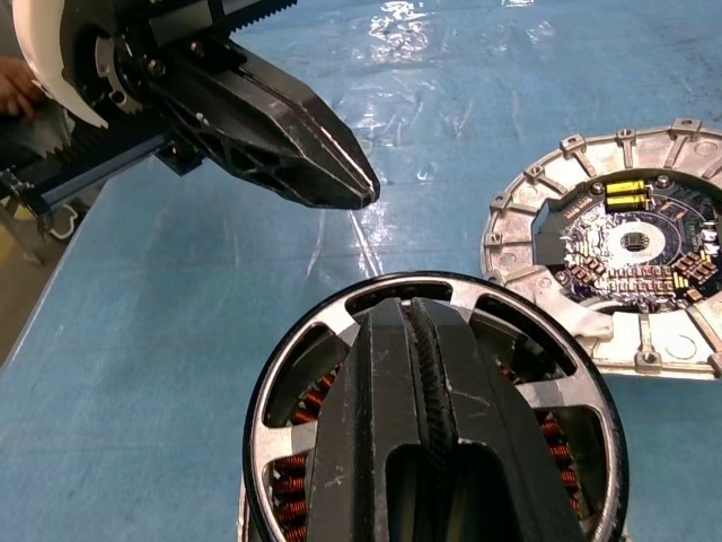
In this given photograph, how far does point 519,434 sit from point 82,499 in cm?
15.4

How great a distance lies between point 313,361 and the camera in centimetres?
12.5

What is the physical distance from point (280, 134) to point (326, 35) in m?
0.286

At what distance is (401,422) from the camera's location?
6.0 cm

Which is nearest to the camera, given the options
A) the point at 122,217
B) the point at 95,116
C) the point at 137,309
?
the point at 95,116

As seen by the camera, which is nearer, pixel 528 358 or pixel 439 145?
pixel 528 358

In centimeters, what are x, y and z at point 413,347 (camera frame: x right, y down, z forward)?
(1.0, 1.3, 7.7)

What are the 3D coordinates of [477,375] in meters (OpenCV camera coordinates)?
(0.019, 0.016, 0.069)

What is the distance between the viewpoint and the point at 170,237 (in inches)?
8.75

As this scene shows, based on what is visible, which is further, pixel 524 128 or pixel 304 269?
pixel 524 128

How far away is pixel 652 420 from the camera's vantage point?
146 mm

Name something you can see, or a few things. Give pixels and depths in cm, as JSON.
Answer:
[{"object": "black rotor", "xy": [451, 329], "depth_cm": 7.8}]

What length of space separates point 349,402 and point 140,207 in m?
0.217

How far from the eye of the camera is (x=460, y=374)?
2.69 inches

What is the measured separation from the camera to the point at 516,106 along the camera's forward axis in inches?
10.53

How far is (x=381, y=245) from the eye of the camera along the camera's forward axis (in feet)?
0.671

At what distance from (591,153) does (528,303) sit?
0.067 metres

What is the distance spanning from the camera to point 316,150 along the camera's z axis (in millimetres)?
111
